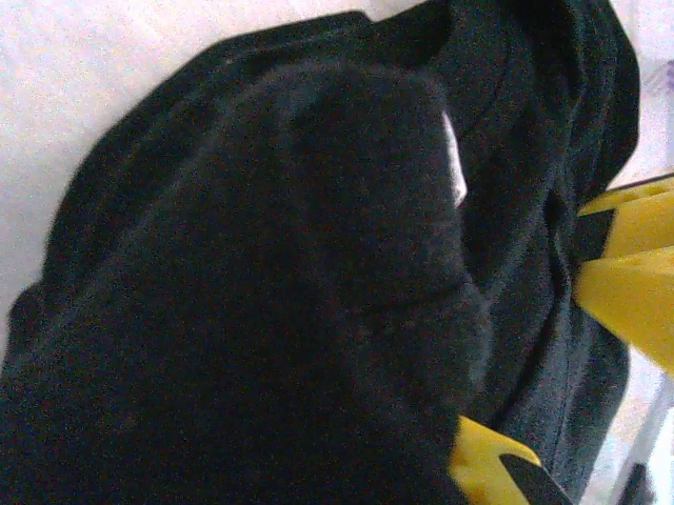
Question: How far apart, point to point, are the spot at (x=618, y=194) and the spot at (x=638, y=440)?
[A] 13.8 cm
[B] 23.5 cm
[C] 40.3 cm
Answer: C

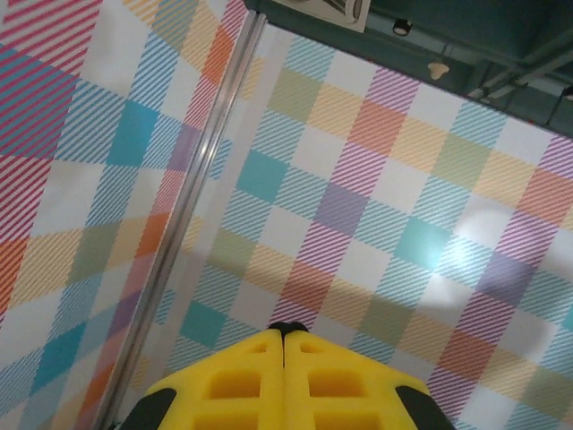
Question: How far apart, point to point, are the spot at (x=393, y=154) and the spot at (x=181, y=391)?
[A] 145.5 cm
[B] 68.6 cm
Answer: B

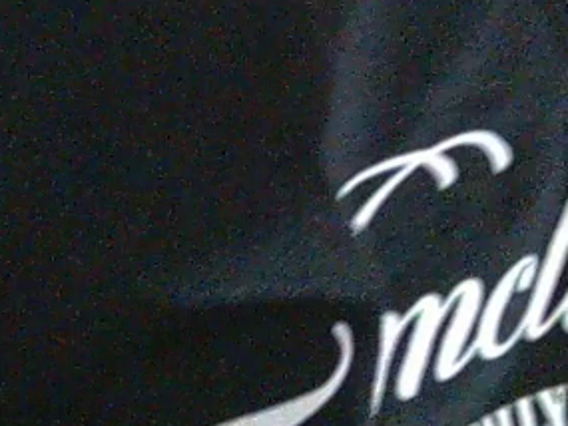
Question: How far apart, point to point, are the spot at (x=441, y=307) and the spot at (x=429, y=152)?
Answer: 2.6 cm

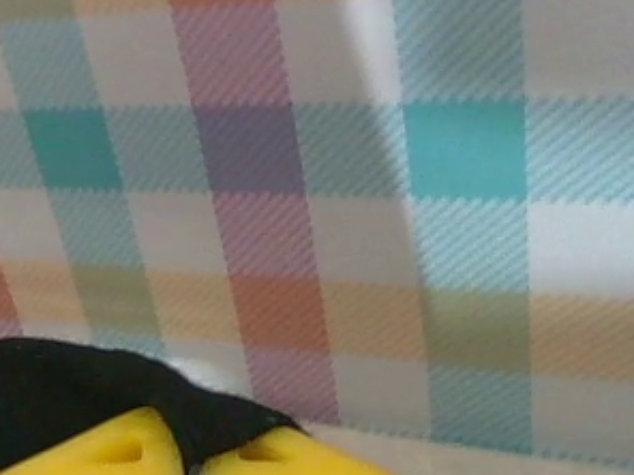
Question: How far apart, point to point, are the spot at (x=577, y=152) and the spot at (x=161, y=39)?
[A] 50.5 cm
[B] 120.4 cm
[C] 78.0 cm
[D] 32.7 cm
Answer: D

